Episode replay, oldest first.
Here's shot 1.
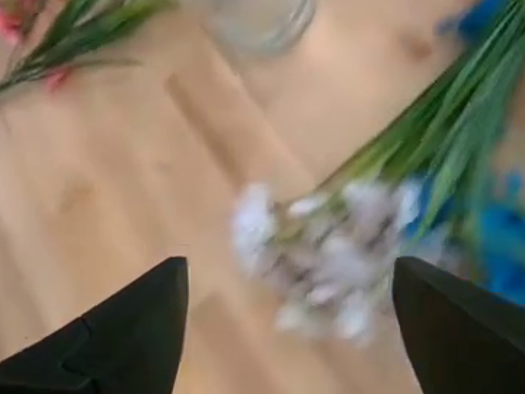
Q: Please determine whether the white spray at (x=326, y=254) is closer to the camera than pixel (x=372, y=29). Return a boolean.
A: True
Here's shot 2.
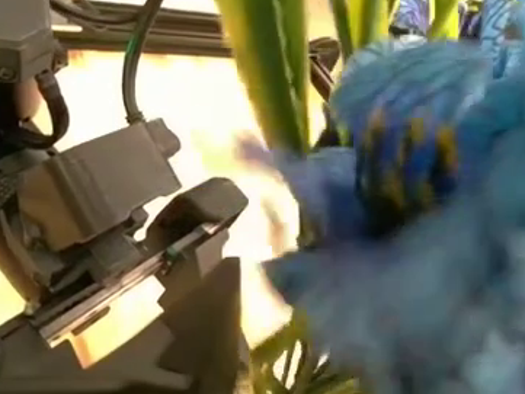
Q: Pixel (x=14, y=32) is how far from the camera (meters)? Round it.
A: 0.17
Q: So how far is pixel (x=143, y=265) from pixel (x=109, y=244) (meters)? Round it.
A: 0.03
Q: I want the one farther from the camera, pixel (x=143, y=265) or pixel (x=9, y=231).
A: pixel (x=143, y=265)
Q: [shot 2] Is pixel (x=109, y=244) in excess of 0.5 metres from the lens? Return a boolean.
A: False
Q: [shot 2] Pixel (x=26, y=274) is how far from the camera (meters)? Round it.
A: 0.20
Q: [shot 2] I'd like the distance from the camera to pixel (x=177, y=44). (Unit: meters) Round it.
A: 0.56
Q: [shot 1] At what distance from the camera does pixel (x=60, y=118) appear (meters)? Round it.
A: 0.35
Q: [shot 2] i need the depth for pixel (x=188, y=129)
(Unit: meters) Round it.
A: 0.48
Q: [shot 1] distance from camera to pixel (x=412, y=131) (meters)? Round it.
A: 0.22
